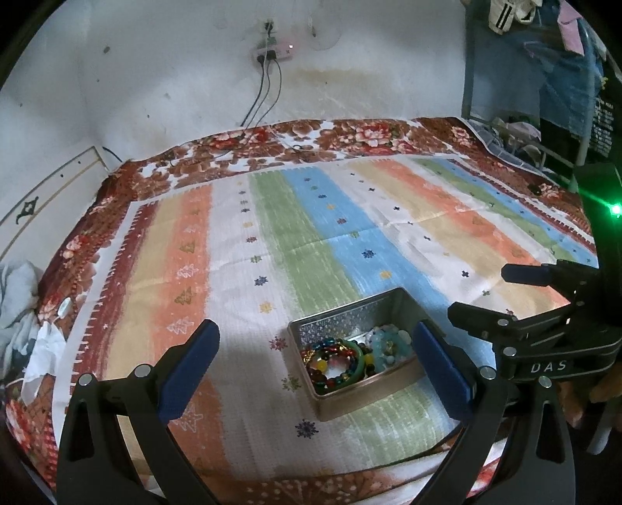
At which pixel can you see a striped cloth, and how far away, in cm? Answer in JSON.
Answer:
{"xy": [311, 217], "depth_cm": 52.0}

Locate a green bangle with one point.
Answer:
[359,359]

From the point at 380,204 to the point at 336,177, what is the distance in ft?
0.651

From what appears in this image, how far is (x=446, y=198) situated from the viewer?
1.944 feet

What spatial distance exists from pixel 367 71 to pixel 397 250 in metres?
1.076

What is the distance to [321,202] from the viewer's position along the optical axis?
568mm

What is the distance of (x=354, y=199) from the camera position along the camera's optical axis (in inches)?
22.64

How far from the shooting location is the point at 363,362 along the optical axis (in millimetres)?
238

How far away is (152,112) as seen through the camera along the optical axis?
79.7 centimetres

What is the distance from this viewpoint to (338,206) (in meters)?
0.550

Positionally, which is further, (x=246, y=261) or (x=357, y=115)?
(x=357, y=115)

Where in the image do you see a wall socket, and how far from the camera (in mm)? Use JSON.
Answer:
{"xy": [268, 54], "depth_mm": 731}

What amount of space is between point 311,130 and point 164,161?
675 millimetres

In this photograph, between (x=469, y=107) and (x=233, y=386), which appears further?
(x=469, y=107)

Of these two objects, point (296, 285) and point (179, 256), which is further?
point (179, 256)

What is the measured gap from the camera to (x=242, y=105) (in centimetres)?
92.8

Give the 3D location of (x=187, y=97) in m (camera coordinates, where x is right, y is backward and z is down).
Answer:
(-0.600, -0.822, -0.749)

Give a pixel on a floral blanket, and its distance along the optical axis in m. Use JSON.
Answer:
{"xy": [272, 143], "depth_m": 0.937}

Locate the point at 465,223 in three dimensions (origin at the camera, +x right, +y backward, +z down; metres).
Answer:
(0.364, -0.495, -0.080)

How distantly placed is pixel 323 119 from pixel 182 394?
1.227m

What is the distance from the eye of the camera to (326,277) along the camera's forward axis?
1.246 ft

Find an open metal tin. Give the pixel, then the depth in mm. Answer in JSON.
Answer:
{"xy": [352, 310], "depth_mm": 261}
